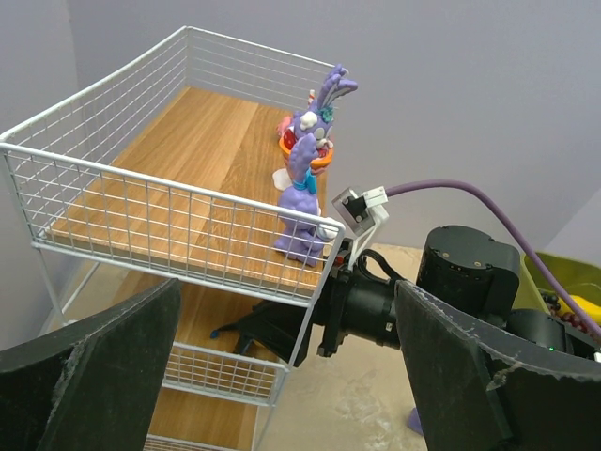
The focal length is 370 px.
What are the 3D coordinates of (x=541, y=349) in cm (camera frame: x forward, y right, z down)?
(8.1, 5.2, 2.7)

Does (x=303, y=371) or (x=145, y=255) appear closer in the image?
(x=145, y=255)

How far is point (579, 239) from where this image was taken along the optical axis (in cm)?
95.6

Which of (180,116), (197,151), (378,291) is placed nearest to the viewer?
(378,291)

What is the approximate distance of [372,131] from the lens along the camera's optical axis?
2.502 feet

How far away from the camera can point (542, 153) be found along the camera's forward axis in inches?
32.66

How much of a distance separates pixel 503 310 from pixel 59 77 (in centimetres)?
71.5

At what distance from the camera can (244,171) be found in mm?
348

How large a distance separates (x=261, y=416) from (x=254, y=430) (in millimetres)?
25

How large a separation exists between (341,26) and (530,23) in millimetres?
337

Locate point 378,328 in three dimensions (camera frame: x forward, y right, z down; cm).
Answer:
(31.9, 6.3, 8.7)

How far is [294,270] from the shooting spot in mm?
266

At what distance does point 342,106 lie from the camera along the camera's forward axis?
0.722m

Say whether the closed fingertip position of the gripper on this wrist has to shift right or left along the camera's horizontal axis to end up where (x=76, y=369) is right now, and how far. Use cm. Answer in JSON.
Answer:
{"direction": "left", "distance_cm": 4.2}

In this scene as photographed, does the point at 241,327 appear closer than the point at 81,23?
Yes

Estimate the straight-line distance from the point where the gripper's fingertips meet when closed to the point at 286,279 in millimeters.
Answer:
111

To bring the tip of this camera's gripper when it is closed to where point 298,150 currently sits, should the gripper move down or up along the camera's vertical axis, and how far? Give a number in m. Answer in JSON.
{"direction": "up", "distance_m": 0.077}

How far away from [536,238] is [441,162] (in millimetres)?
430

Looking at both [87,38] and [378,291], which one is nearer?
[378,291]

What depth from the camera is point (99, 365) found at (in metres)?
0.088

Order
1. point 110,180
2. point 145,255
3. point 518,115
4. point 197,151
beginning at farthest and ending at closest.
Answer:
point 518,115
point 197,151
point 110,180
point 145,255

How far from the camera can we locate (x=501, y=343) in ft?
0.273

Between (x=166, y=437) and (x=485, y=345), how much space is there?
56.8cm

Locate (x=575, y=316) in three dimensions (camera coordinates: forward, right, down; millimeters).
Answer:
(815, 605, 197)

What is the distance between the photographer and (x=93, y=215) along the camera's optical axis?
0.255 metres

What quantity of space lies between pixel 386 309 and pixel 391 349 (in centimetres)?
46.9

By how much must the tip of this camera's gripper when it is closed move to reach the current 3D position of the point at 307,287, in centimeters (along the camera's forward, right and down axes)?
(10.8, 0.9, 1.7)
